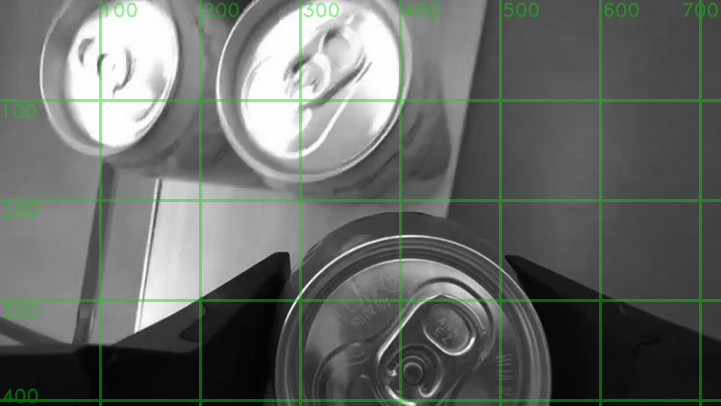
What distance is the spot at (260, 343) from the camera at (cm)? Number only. 8.1
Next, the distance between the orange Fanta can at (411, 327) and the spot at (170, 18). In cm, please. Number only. 11.0
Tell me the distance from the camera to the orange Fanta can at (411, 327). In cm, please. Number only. 7.5
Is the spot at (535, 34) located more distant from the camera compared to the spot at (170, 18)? yes
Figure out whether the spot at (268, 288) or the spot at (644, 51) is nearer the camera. spot at (268, 288)
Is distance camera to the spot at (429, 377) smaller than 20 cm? yes
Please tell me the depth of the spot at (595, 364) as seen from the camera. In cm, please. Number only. 6.9
